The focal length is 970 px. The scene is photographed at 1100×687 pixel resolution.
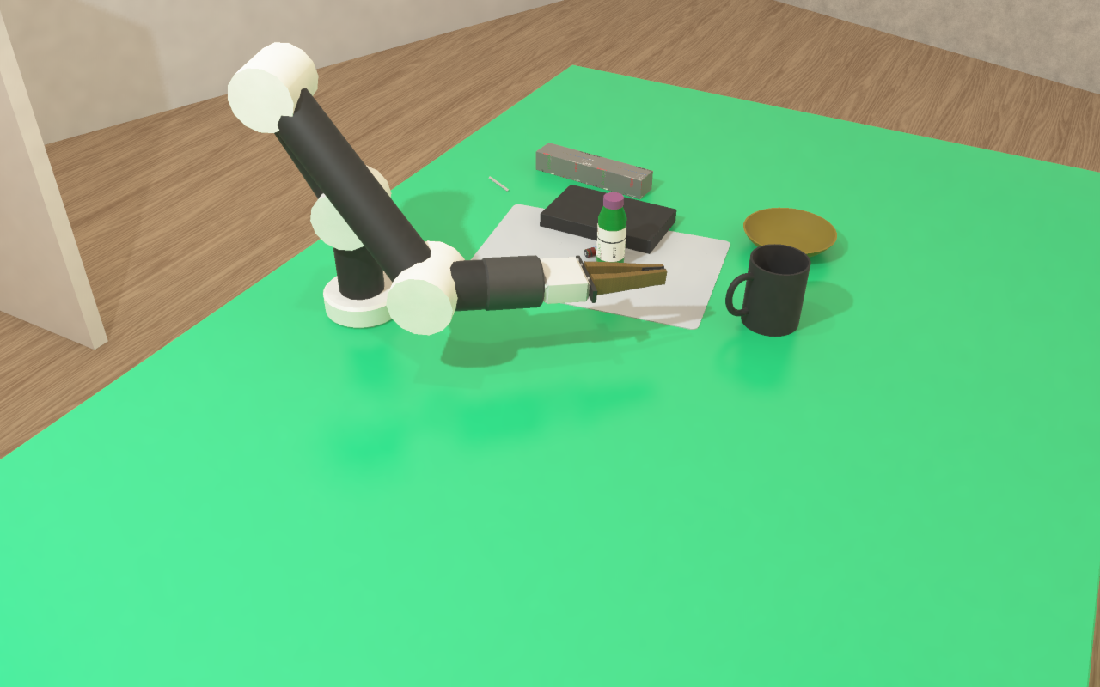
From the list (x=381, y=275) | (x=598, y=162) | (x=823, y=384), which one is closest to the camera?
(x=823, y=384)

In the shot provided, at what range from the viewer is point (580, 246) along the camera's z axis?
5.071 ft

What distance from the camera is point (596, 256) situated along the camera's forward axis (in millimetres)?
1495

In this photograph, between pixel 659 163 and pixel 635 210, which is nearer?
pixel 635 210

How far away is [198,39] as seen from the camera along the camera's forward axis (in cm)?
383.0

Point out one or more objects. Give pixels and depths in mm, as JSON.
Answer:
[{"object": "mug", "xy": [771, 291], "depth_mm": 1314}]

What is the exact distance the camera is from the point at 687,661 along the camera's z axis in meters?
0.93

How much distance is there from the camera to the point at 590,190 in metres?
1.65

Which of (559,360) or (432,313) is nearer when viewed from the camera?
(432,313)

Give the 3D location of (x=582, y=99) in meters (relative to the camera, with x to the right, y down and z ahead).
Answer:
(0.068, -0.514, 2.031)

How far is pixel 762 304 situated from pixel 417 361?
47.9 centimetres

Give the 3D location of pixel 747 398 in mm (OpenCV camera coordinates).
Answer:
(254, 70, 1247)

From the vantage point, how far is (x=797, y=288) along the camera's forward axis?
1.31 m

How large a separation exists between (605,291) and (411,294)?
0.841 feet

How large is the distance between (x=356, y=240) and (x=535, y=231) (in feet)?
1.26

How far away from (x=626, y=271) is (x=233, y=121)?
2.95m

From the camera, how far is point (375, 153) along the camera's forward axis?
3578mm

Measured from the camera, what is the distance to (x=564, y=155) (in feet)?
5.67
